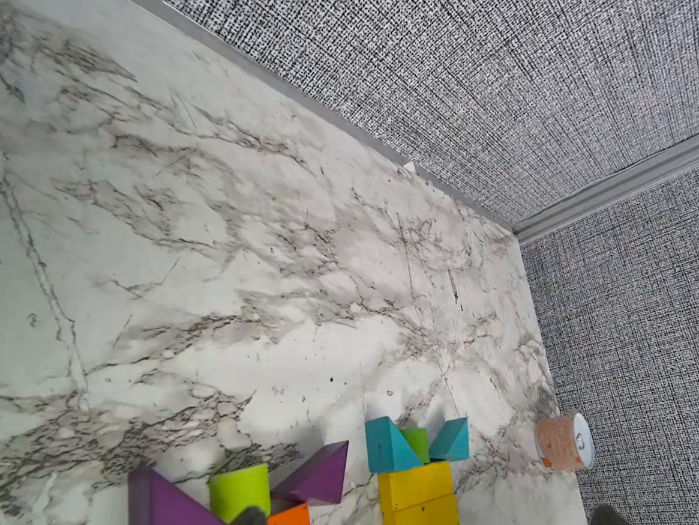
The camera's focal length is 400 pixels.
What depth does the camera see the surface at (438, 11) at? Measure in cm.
I'd estimate 40.6 centimetres.
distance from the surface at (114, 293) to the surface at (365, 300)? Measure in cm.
They're about 20.8 centimetres apart.
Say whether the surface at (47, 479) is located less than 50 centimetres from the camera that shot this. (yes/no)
Yes.
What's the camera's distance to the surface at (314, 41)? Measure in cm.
The camera is 42.1 centimetres from the surface at (314, 41).
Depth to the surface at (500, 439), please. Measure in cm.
It's about 48.5 centimetres away.
